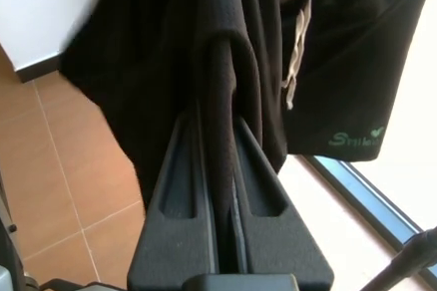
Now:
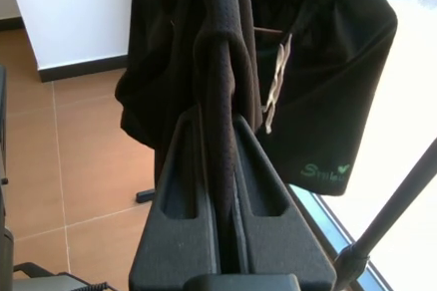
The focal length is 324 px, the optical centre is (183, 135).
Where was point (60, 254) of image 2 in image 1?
[83, 258]
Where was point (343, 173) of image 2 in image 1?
[377, 137]
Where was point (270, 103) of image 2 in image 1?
[291, 76]
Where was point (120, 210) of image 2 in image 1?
[132, 203]
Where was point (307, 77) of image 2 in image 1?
[331, 40]
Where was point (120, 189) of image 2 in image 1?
[127, 181]
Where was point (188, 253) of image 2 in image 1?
on the gripper
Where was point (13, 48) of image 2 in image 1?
out of view
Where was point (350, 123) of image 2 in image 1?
[383, 82]
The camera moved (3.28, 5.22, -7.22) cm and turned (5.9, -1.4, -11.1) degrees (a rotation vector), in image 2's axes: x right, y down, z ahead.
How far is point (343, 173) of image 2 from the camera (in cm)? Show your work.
Match in image 1: (377, 137)
Lens distortion: small
With the camera's turn undone = (377, 137) rotated by (-5.9, 1.4, 11.1) degrees = (383, 210)
Disparity in x = 383 - 343 = 40 px
Pixels from centre = 383 - 183 = 200 px
Depth = (focal length × move right - pixels from centre × move ahead) / disparity = (324 × 3.28 - 200 × (-7.22)) / 40 = (1062.72 - (-1444)) / 40 = 2506.72 / 40 = 62.7 cm
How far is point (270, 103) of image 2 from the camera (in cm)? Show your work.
Match in image 1: (291, 76)
Lens distortion: small
With the camera's turn undone = (291, 76) rotated by (-5.9, 1.4, 11.1) degrees = (305, 132)
Disparity in x = 305 - 270 = 35 px
Pixels from centre = 305 - 183 = 122 px
Depth = (focal length × move right - pixels from centre × move ahead) / disparity = (324 × 3.28 - 122 × (-7.22)) / 35 = (1062.72 - (-880.84)) / 35 = 1943.56 / 35 = 55.5 cm
